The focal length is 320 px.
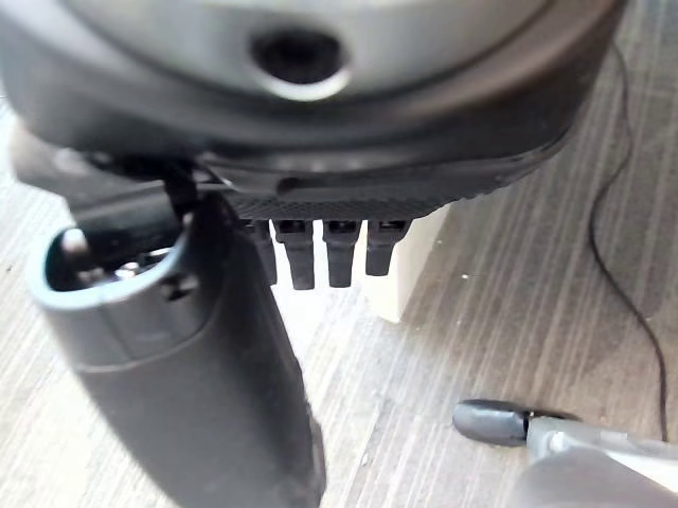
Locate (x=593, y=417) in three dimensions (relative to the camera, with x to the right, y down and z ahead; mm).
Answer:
(426, 255, 531)

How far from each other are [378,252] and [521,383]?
21.80 inches

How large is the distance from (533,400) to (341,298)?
391 millimetres

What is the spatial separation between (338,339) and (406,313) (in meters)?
0.15

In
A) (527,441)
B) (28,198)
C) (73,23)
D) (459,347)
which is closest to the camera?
(73,23)

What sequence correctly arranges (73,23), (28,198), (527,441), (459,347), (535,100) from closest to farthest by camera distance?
(73,23) → (535,100) → (527,441) → (459,347) → (28,198)

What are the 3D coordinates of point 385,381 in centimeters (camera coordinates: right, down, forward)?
(9.1, 22.8, 62.3)

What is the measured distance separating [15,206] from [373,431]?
933 mm

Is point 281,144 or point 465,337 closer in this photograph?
point 281,144

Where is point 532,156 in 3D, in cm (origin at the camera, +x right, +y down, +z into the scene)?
(4.1, -2.3, 6.8)

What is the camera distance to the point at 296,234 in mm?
129

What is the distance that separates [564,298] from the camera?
58.3 cm

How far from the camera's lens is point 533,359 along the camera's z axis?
57.2 cm

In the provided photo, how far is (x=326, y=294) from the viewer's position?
2.282ft

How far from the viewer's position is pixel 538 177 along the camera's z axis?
2.121ft

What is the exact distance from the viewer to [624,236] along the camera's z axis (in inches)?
23.05

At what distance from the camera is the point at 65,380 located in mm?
570

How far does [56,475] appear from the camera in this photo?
0.53 metres

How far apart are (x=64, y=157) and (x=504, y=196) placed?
72.8 cm

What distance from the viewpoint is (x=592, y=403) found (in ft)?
1.76

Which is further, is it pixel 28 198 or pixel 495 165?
pixel 28 198

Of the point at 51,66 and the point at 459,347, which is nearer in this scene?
the point at 51,66

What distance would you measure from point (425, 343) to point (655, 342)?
1.235ft
